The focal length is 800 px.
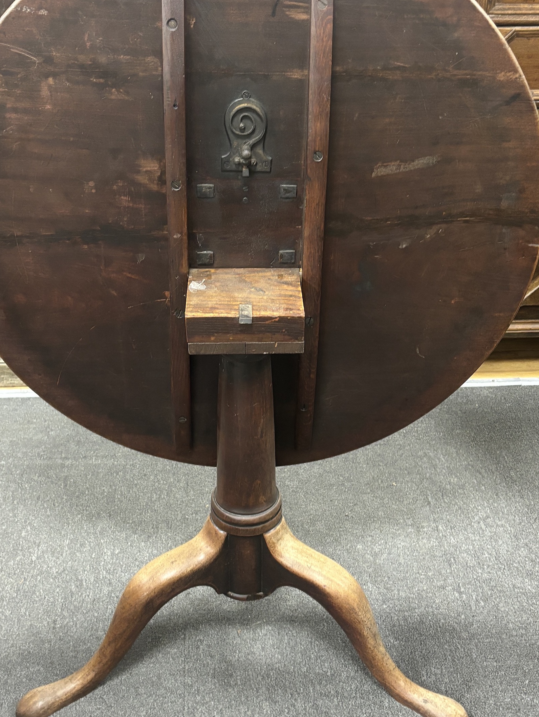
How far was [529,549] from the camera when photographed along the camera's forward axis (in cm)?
188

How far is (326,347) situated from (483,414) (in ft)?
3.92

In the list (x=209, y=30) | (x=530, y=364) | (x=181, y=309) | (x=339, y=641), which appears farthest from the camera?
(x=530, y=364)

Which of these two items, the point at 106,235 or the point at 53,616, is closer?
the point at 106,235

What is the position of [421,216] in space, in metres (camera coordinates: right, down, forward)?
(0.22, -0.20, 1.15)

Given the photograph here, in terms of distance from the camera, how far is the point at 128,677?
157 cm

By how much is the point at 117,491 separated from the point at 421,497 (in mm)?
766

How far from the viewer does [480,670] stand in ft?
5.23

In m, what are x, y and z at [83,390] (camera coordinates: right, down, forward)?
(-0.30, 0.05, 1.30)

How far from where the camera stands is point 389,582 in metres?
1.80

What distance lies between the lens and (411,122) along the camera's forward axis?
108 centimetres

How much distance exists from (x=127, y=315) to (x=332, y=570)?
64 centimetres

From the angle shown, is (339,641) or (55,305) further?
(339,641)

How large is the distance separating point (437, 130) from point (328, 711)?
106 centimetres

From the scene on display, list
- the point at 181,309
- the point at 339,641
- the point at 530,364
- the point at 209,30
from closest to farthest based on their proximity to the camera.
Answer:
the point at 209,30 → the point at 181,309 → the point at 339,641 → the point at 530,364

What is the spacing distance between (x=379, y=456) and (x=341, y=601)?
73 cm

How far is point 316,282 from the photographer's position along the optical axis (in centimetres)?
117

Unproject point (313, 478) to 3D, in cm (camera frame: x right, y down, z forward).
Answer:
(11, 31, 211)

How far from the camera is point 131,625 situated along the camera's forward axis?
4.94 ft

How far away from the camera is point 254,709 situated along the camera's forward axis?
1.51 meters

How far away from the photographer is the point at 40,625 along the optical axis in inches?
65.8

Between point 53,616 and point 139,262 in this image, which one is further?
point 53,616

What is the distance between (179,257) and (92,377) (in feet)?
0.90
